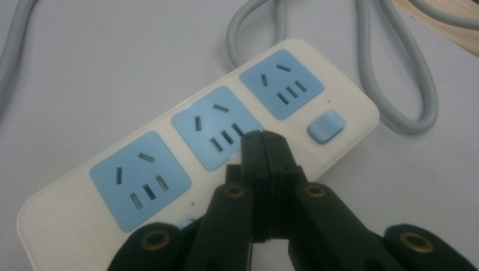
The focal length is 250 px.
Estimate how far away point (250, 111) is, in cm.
12.3
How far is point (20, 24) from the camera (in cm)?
17.0
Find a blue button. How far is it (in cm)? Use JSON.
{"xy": [328, 124], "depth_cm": 12.0}
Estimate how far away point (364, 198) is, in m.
0.14
